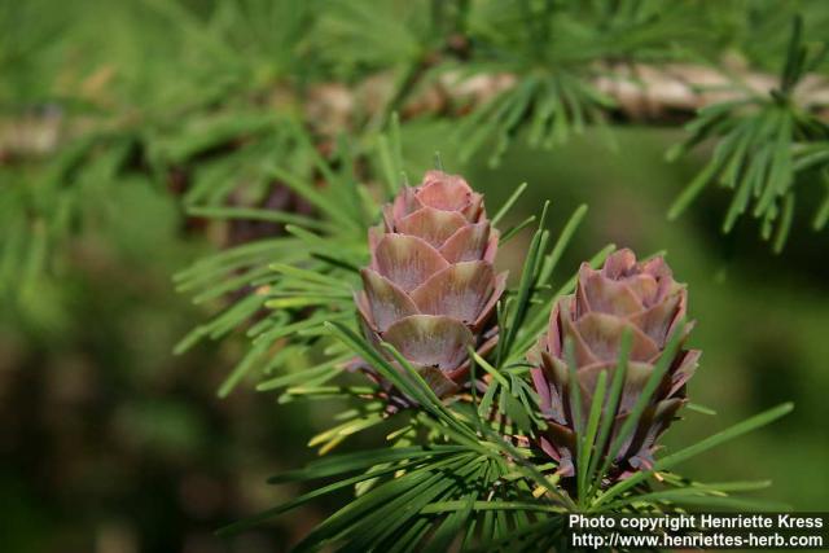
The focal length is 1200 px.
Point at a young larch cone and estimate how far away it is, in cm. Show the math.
Location: (600, 351)
Opposite edges: (569, 475), (634, 255)
Apparent size = sqrt((634 - 569)^2 + (475 - 255)^2) = 229 px
Physical size ≈ 2.5 cm
Distance = focal length * physical size / apparent size = 1200 * 2.5 / 229 = 13.1 cm
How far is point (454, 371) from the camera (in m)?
0.14
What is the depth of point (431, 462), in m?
0.14
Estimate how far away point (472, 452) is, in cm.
13.9
